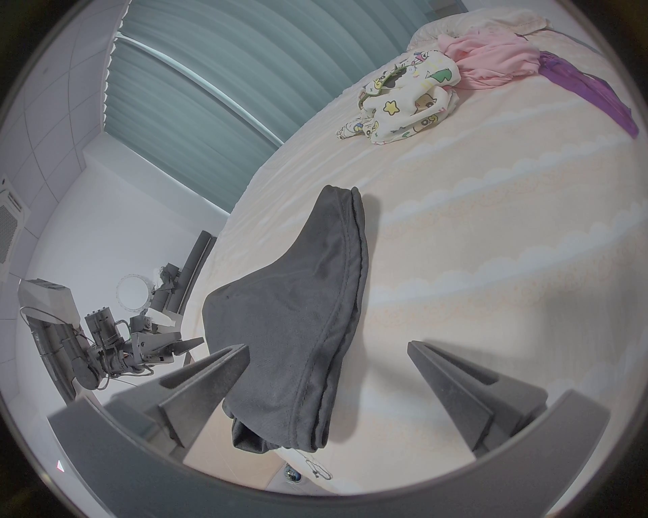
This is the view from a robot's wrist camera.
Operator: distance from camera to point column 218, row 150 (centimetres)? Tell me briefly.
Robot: Point column 218, row 150 sits 158.8 centimetres from the camera.
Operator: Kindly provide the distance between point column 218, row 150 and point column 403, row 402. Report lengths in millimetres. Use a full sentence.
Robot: The vector from point column 218, row 150 to point column 403, row 402 has a length of 2349 millimetres.
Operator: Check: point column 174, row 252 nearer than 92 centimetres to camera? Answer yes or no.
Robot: No.
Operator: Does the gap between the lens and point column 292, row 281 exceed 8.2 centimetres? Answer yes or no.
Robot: Yes.
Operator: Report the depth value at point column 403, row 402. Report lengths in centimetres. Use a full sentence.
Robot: From where the picture was taken, point column 403, row 402 is about 8.4 centimetres away.
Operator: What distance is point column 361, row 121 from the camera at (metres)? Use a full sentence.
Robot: The z-distance from the camera to point column 361, row 121 is 0.270 metres.
